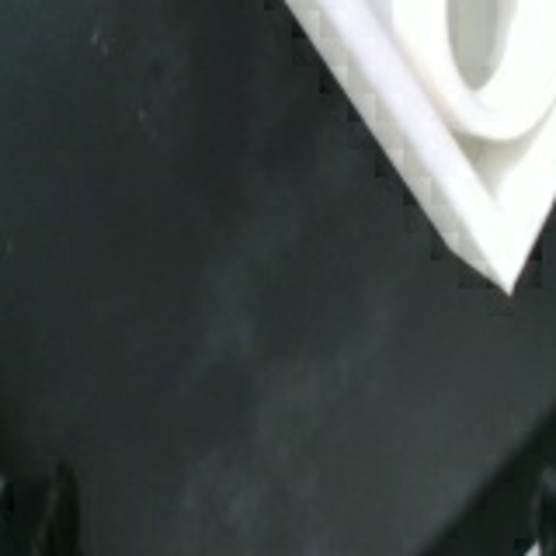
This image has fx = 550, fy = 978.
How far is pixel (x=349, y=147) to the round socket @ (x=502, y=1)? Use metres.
Approx. 0.043 metres.
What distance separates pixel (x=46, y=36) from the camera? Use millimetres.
Approx. 132 millimetres.
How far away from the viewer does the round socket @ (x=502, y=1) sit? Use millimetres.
Approx. 137 millimetres.
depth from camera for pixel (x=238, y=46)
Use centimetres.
Approx. 13.8 centimetres.
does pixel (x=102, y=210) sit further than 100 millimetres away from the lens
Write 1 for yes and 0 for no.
1
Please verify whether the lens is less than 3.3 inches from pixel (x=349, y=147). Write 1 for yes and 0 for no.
0
